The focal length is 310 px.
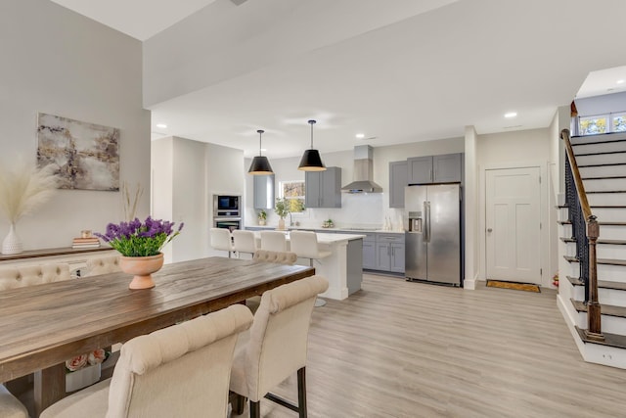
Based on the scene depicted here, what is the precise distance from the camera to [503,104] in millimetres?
3963

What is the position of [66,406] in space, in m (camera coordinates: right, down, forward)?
(-0.95, 0.76, 1.17)

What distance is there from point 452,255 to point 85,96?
18.7 feet

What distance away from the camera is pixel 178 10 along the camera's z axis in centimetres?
338

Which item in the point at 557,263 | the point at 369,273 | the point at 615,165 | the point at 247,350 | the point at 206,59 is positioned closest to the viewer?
the point at 247,350

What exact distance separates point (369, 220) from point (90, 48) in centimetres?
550

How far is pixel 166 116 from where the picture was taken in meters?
4.44

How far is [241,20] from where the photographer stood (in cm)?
313

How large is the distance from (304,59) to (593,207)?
3.67 meters

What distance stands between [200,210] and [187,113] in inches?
93.3

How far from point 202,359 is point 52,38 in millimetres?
3955

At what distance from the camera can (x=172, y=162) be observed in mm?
5688

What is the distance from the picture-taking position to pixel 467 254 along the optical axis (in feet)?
16.7

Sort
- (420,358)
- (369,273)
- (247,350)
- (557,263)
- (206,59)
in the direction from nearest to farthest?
(247,350)
(420,358)
(206,59)
(557,263)
(369,273)

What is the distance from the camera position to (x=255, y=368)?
4.79 feet

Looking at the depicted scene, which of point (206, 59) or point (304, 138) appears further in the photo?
point (304, 138)

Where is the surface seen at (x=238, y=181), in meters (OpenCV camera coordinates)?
(-1.71, -0.63, 6.98)

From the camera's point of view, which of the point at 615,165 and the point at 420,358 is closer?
the point at 420,358

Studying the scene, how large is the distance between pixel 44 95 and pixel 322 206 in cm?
510

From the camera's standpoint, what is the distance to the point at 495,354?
8.99 ft

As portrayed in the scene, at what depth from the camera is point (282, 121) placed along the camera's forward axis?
4770 millimetres

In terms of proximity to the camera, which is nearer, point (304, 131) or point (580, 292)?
point (580, 292)

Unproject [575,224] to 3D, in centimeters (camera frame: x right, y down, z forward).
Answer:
(290, 17, 337)
